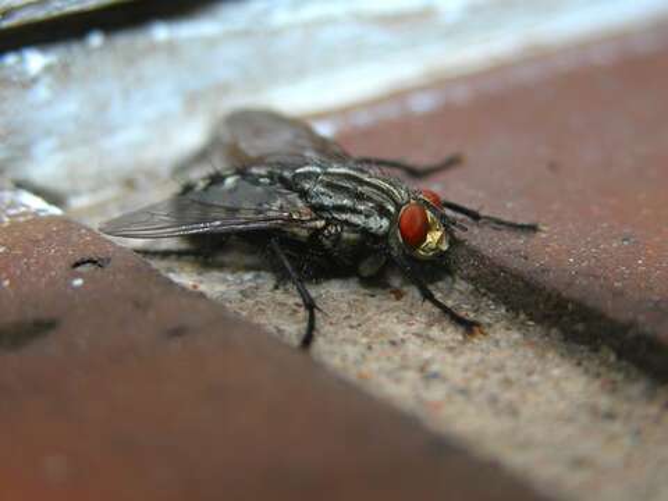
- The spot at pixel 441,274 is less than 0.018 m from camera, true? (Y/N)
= N
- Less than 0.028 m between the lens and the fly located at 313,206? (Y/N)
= N
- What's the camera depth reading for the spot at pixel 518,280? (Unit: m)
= 0.039
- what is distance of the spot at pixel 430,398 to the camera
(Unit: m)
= 0.036
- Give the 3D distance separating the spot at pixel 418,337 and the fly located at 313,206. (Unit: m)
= 0.008
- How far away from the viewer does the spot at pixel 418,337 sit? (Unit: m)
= 0.039
